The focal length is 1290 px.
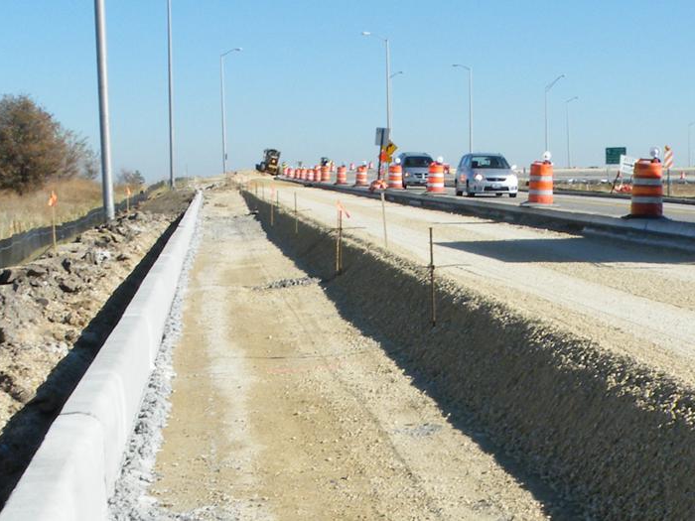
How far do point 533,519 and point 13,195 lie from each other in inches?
2479

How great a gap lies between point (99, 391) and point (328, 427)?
158 cm

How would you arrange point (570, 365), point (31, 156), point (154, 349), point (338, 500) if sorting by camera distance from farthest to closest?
1. point (31, 156)
2. point (154, 349)
3. point (570, 365)
4. point (338, 500)

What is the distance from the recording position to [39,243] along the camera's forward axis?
2882 centimetres

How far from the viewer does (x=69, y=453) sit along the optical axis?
5494 millimetres

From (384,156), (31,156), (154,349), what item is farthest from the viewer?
(31,156)

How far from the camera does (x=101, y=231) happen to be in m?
26.7

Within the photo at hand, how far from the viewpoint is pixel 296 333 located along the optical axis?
11959 mm

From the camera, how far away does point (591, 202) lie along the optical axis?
119ft

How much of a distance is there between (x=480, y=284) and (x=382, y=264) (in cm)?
261

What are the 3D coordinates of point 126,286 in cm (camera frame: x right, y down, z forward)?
(-295, 35, 1762)

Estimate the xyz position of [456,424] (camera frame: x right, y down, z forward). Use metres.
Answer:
(0.68, 1.02, 7.99)

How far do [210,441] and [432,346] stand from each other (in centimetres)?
313

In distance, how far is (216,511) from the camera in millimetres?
6193

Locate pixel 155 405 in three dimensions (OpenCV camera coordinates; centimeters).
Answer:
(-124, 94, 850)

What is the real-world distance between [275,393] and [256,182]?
55557 millimetres

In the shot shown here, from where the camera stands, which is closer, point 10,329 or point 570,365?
point 570,365

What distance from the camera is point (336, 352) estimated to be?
35.3ft

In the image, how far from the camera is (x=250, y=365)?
33.5 ft

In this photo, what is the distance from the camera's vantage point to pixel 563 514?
5.99 meters

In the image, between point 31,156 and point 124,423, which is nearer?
point 124,423

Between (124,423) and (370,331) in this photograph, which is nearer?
(124,423)

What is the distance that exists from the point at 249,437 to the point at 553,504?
223cm
